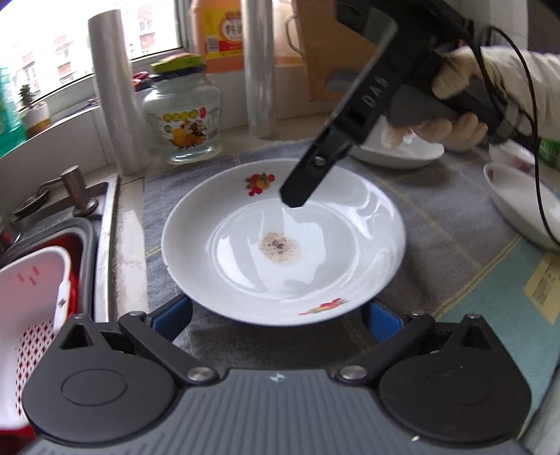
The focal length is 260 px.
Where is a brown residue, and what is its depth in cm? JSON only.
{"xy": [280, 247], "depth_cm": 18.1}
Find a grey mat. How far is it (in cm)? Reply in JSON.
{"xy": [438, 217], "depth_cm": 23.7}
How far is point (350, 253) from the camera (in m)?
0.170
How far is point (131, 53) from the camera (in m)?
0.375
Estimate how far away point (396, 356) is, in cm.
6.6
